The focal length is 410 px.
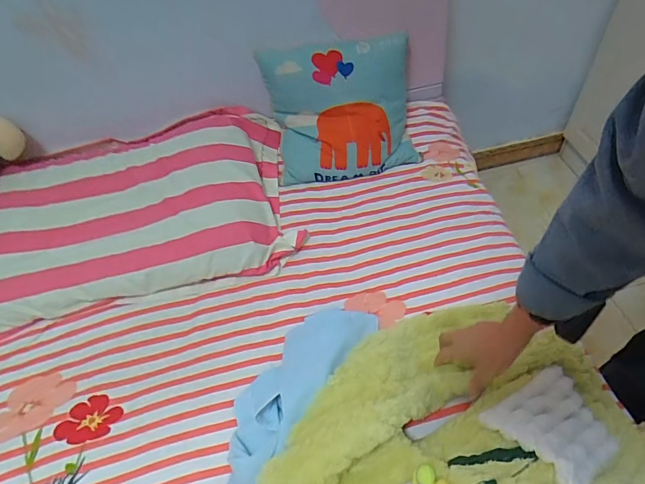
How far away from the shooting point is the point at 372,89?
3.091 ft

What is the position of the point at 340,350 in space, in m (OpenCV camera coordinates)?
(0.033, 0.186, 0.701)

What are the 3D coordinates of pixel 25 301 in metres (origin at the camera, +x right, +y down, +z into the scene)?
(-0.569, 0.115, 0.853)

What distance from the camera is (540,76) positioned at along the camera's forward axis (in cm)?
126.4

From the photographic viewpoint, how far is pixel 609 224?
1.195 ft

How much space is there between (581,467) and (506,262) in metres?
0.40

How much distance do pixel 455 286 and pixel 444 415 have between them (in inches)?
9.77

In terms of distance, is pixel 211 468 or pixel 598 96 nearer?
pixel 211 468

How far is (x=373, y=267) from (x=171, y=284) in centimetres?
41.1

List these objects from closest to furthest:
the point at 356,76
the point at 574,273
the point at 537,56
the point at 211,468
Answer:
the point at 574,273 < the point at 211,468 < the point at 356,76 < the point at 537,56

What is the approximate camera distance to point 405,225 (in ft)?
2.93

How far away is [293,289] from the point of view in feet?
2.77

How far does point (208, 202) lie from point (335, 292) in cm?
32.8

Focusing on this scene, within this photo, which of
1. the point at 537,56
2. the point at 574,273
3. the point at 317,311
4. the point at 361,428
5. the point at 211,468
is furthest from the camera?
the point at 537,56

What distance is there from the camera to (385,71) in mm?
967

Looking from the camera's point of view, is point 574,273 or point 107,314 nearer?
point 574,273

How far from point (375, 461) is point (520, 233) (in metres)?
0.99

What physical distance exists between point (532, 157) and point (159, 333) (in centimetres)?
142.9

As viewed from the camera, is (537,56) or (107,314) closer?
(107,314)

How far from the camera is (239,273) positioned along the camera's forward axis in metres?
0.86

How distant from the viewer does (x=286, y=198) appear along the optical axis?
98.9 cm

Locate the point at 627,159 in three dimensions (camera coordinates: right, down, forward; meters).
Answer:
(0.244, -0.066, 0.306)

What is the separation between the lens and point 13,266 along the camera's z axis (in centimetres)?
89.4
